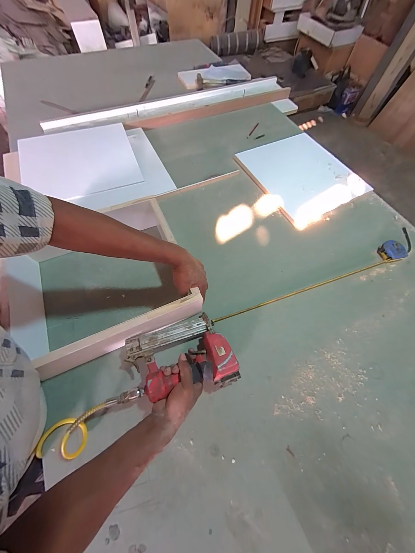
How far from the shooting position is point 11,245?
0.250 meters

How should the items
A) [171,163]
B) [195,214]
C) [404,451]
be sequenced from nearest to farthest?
[404,451] → [195,214] → [171,163]

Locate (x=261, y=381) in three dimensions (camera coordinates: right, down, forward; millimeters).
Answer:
(129, 250, 473)

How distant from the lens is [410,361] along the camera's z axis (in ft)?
1.704

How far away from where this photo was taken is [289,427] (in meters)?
0.436

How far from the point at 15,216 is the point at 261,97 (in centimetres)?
130.5

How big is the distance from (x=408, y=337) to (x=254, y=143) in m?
0.923

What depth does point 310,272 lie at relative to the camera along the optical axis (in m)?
0.613

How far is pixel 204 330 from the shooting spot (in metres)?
0.490

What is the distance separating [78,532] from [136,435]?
0.113 metres

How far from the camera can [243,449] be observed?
41.7cm

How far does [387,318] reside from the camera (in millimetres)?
563

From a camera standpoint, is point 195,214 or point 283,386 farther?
point 195,214

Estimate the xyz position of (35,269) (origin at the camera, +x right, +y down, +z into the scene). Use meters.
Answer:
(-0.492, -0.021, 0.568)

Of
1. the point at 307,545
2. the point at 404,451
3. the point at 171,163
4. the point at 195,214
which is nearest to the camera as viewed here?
the point at 307,545

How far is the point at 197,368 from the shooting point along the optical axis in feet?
1.428

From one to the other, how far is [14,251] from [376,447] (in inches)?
29.61

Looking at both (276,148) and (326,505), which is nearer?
(326,505)

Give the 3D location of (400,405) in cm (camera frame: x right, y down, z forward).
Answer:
(45.7, 30.7, 47.0)

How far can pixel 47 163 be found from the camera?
2.491 ft

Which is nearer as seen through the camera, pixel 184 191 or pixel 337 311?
pixel 337 311

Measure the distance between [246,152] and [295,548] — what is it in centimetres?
114.2

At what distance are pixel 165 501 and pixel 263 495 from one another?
0.616 ft
